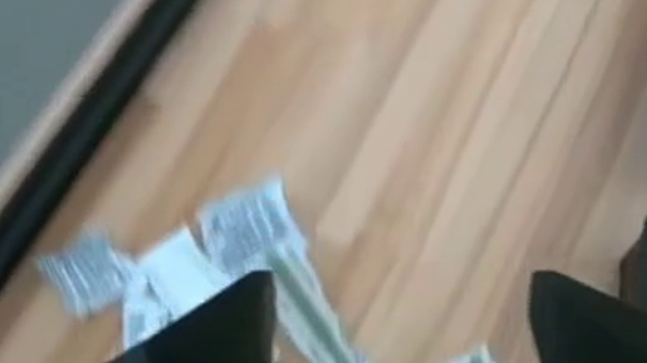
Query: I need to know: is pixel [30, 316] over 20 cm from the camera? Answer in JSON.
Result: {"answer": true}
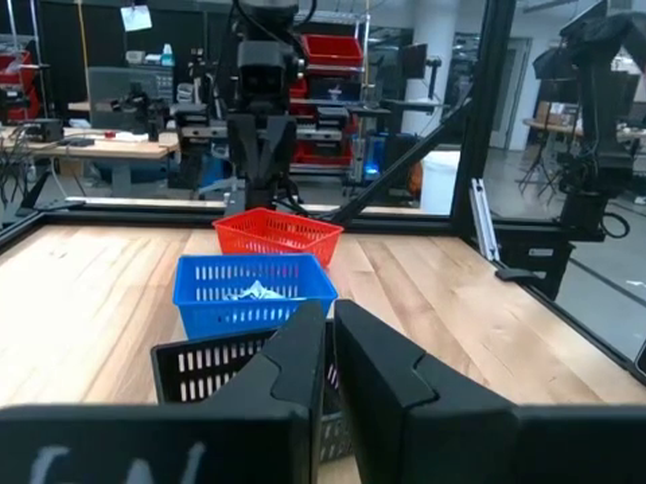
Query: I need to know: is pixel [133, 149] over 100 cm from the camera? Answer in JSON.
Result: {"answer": true}
